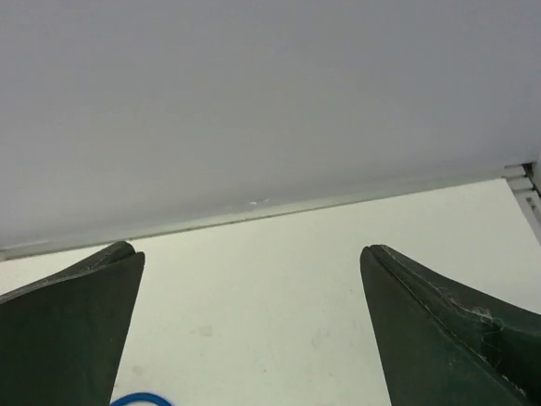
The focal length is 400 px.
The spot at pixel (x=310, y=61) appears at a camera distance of 21 inches.
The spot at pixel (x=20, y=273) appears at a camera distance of 33 inches.
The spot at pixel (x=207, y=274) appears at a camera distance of 28 inches.
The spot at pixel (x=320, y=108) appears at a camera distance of 24 inches.
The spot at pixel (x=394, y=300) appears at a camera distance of 5 inches.
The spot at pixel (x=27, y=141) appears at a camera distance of 26 inches.
